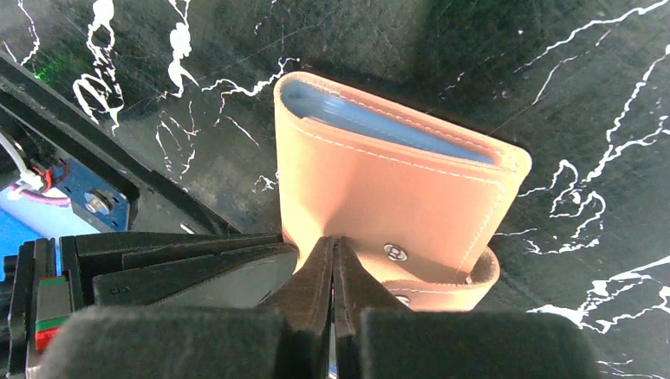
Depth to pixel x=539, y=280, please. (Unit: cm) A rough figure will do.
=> ~13 centimetres.
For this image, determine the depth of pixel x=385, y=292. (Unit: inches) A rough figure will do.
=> ~3 inches.
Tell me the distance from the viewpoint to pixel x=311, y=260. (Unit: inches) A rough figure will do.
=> ~4 inches.
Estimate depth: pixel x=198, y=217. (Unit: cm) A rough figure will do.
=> ~24 centimetres.
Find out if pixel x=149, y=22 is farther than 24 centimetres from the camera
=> No.
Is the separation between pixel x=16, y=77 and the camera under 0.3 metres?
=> Yes.
